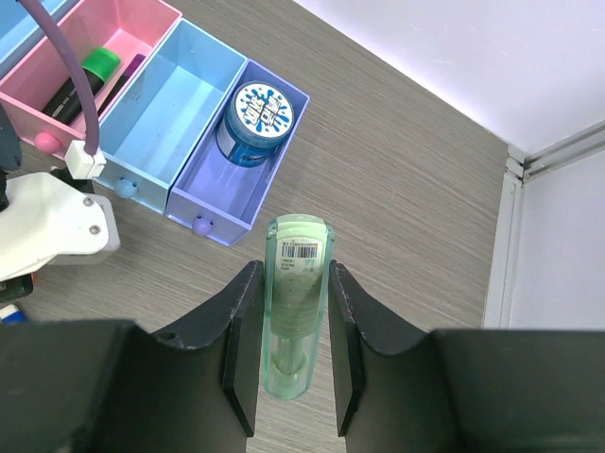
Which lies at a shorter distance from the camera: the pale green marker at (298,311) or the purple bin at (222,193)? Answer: The pale green marker.
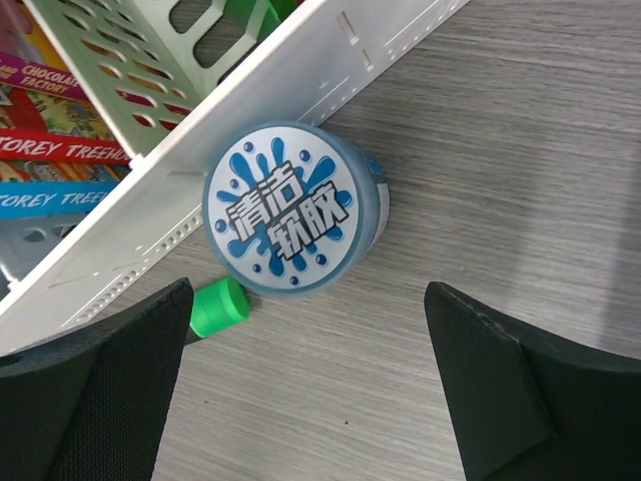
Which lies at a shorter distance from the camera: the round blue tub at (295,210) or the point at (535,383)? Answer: The point at (535,383).
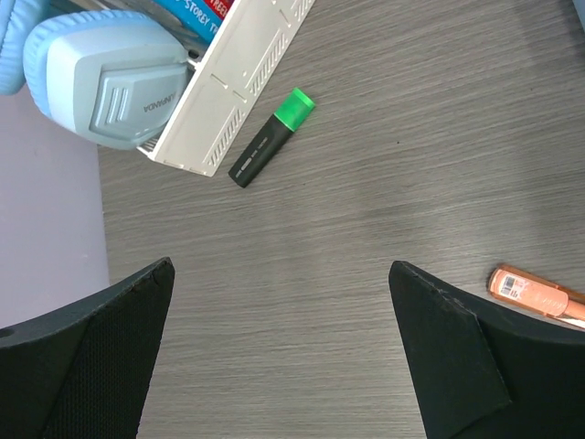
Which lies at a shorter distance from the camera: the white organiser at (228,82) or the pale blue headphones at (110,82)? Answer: The pale blue headphones.
